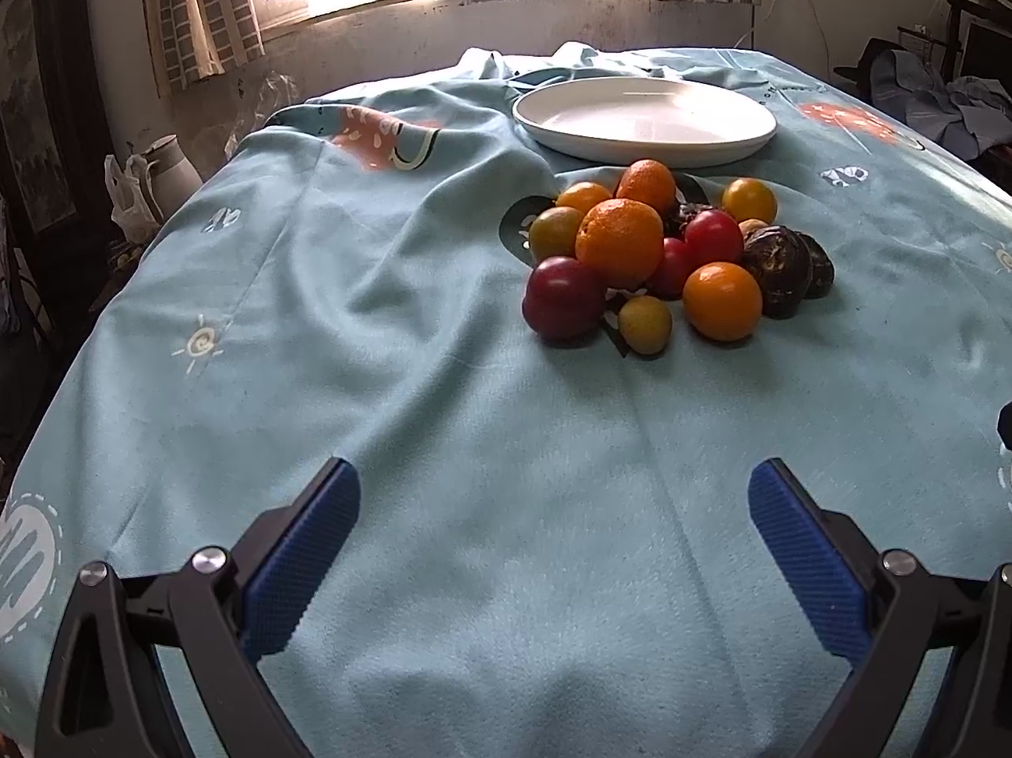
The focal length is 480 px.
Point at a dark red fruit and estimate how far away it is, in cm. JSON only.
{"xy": [562, 306], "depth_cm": 21.8}
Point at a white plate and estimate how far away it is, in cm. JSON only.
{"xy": [610, 120], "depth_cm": 46.7}
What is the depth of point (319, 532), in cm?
8.4
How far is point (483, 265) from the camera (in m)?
0.281
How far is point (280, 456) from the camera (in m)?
0.185
